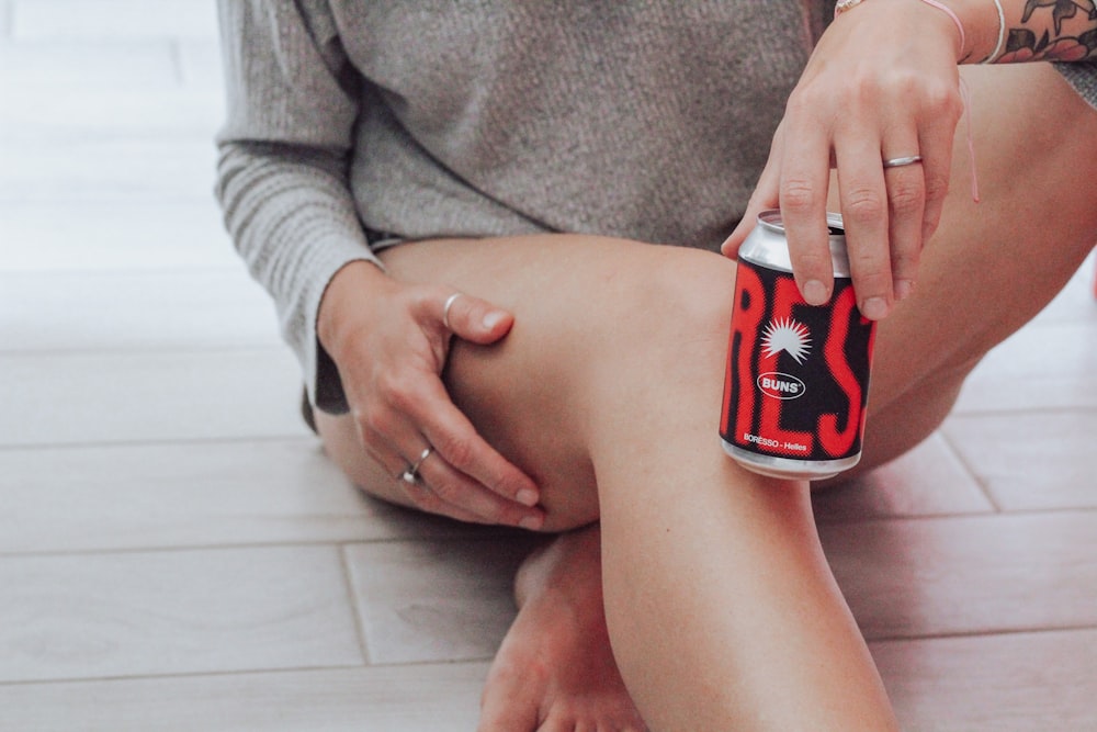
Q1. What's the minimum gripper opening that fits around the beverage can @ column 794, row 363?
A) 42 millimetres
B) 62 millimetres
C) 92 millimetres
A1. B)

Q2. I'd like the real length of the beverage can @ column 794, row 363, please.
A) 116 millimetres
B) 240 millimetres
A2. A)

